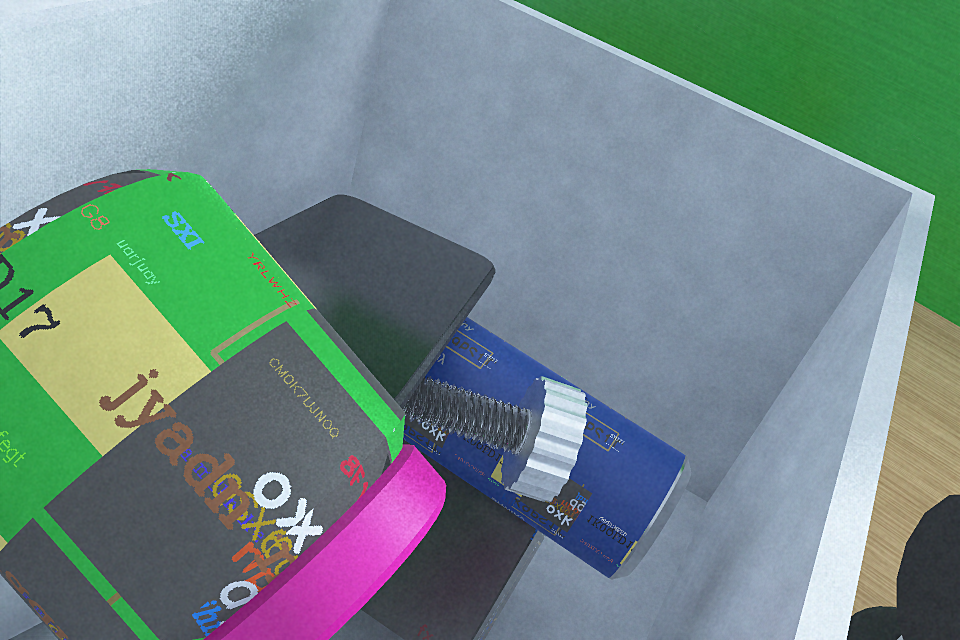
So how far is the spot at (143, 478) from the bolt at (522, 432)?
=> 0.145 m.
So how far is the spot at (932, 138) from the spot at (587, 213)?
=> 0.447 m.
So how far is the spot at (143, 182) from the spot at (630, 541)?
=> 0.201 m.
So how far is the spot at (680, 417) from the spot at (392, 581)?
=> 0.223 m.
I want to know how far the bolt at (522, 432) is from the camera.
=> 0.276 m.
